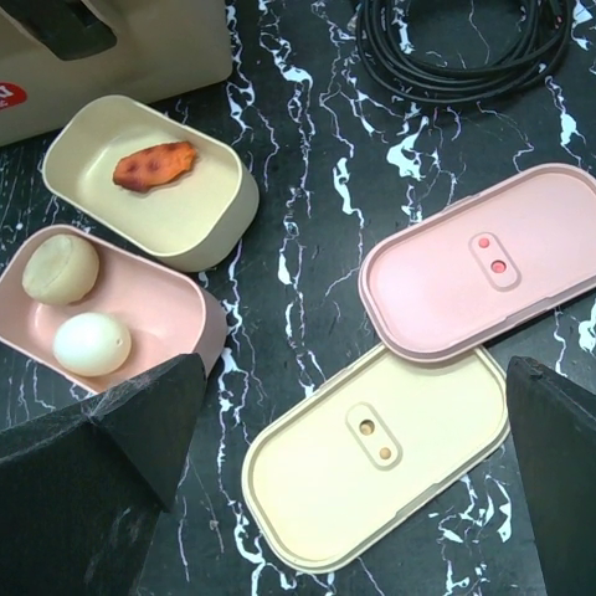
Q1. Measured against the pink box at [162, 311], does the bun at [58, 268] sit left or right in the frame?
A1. left

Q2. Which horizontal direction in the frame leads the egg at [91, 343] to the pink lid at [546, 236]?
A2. right

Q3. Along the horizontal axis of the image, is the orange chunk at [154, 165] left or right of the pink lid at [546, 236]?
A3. left

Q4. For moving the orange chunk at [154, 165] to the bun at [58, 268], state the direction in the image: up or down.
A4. down

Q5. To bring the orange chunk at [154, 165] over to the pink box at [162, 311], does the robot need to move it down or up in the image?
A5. down

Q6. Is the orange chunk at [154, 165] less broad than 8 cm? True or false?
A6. true

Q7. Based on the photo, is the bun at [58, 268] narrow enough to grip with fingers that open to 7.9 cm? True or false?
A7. true

